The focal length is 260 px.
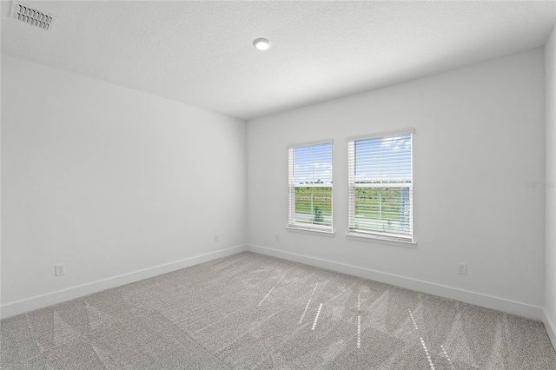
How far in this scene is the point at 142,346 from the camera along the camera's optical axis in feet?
6.85

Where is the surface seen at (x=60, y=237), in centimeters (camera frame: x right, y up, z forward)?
(-245, -59, 292)

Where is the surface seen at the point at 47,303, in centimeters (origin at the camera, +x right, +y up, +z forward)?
(-249, -128, 279)

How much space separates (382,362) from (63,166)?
370 cm

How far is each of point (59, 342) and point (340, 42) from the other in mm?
3555

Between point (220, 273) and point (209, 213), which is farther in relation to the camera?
point (209, 213)

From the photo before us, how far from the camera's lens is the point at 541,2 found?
74.2 inches

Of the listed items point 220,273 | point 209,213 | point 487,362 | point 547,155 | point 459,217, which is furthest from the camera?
point 209,213

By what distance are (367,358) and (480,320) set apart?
1339mm

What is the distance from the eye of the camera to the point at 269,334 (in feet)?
7.35

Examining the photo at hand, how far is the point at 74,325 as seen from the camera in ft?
7.88

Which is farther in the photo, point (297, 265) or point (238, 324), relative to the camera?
point (297, 265)

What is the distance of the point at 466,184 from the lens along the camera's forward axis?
284 cm

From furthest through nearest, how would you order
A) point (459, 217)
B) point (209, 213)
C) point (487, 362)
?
point (209, 213) → point (459, 217) → point (487, 362)

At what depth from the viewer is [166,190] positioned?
3932mm

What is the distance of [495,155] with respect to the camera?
8.79ft

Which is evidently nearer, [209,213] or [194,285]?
[194,285]

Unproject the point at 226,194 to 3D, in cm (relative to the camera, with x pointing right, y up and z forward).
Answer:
(-96, -17, 482)

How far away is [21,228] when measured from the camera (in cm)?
266

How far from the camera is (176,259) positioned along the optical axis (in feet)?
13.3

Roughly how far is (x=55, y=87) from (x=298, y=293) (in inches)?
143

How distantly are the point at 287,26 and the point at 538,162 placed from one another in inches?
105

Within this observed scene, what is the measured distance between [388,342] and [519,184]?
6.59ft
